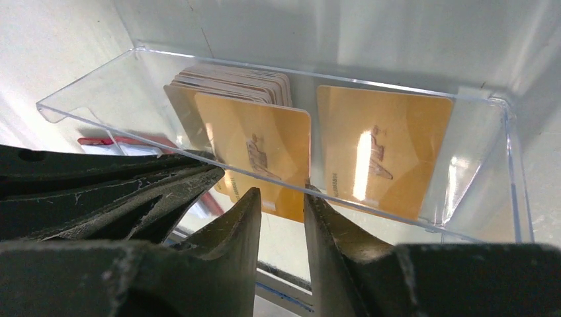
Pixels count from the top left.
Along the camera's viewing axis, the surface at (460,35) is 9.3 centimeters out.
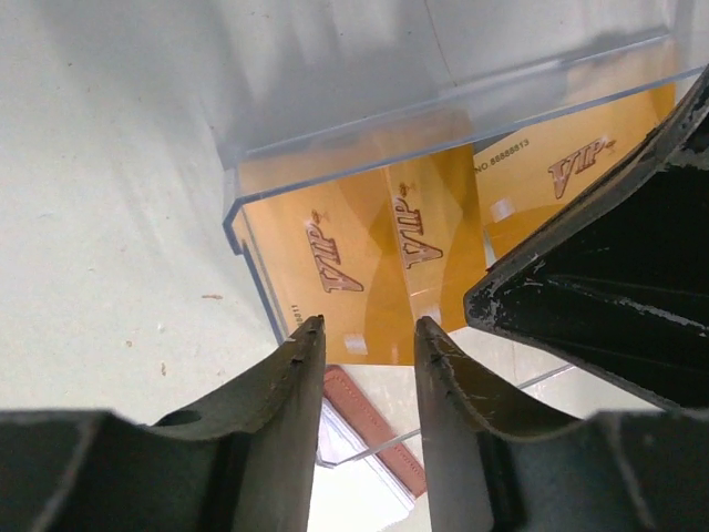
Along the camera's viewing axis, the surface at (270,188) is 16.6 centimeters out.
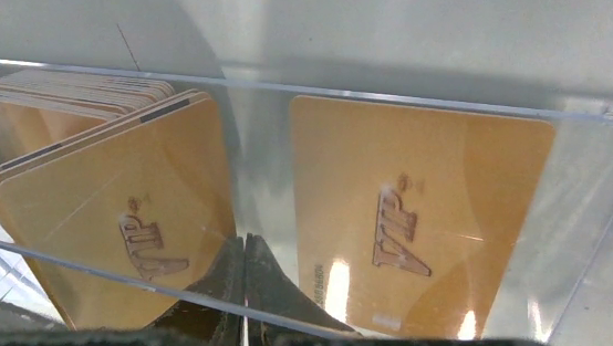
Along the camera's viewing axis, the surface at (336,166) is 12.1 centimeters out.
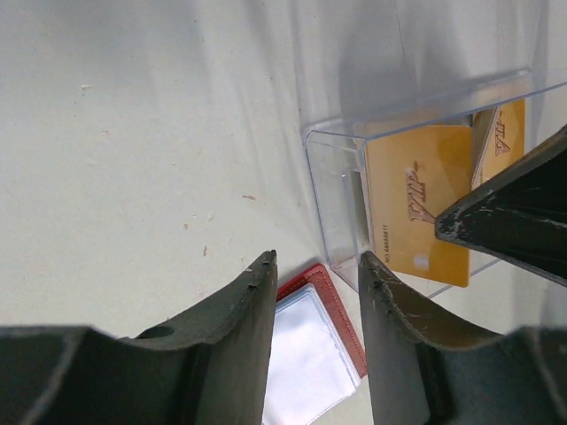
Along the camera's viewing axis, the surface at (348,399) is 28.1 centimeters out.
